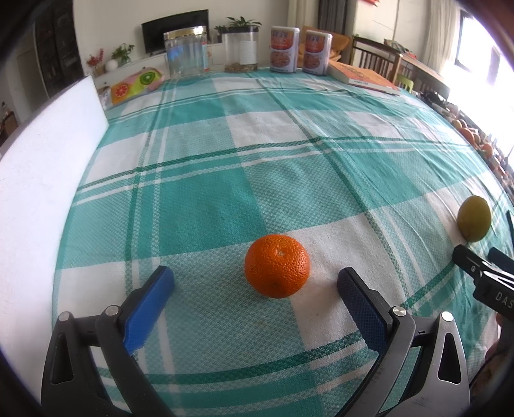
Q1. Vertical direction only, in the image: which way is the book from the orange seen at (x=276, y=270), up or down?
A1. Up

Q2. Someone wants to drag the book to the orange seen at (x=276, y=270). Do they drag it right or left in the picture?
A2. Left

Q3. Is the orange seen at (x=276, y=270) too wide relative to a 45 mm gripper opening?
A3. No

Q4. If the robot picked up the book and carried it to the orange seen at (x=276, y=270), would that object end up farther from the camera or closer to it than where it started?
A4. Closer

